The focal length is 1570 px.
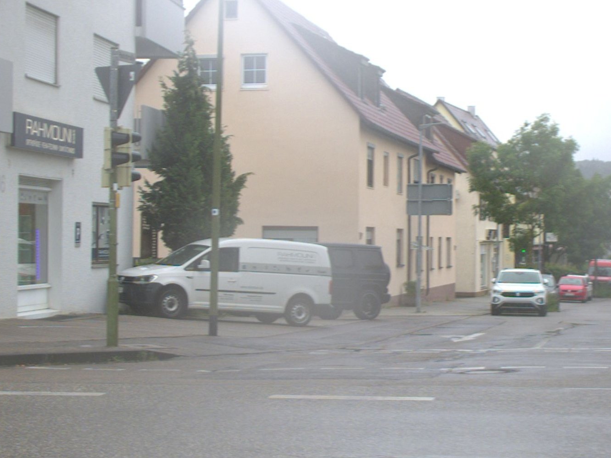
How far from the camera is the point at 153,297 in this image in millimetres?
32348

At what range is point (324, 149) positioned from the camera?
52242mm

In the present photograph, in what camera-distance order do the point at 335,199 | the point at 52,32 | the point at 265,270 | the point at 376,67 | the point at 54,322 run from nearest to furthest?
the point at 54,322 < the point at 52,32 < the point at 265,270 < the point at 335,199 < the point at 376,67

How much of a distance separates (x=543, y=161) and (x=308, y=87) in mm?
14852

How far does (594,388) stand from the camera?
14.5m

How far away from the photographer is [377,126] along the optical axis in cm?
5241

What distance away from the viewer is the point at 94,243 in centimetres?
3142

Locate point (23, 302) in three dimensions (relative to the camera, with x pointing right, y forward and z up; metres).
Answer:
(-4.94, 27.28, -1.28)

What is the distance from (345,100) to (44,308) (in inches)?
963

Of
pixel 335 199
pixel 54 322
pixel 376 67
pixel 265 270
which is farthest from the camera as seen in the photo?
pixel 376 67

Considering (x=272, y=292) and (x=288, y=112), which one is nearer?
(x=272, y=292)

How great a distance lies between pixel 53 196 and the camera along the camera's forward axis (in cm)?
2962

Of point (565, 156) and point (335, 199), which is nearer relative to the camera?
point (335, 199)

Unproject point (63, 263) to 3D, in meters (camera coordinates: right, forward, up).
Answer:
(-4.70, 30.26, -0.65)

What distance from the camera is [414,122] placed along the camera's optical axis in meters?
62.3

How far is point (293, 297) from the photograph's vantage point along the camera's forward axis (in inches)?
1319

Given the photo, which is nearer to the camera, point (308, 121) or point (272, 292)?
point (272, 292)

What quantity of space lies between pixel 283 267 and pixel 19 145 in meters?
8.20

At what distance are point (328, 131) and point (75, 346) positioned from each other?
3189 centimetres

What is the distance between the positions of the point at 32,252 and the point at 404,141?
32.1m

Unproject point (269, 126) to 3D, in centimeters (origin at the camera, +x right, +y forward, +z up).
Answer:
(-123, 5264, 341)

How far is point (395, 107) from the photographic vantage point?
60.0 meters

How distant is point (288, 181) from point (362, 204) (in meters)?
2.64
